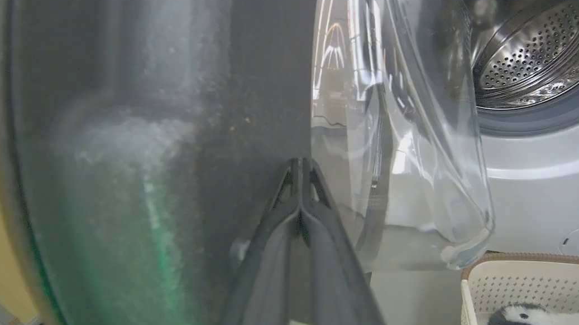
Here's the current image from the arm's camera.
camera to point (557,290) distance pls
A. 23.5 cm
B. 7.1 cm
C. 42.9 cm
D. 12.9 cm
C. 42.9 cm
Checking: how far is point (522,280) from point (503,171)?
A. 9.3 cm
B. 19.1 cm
B. 19.1 cm
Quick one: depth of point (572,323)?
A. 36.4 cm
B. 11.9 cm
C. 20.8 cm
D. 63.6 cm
A. 36.4 cm
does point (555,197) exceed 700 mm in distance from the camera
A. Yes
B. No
B. No
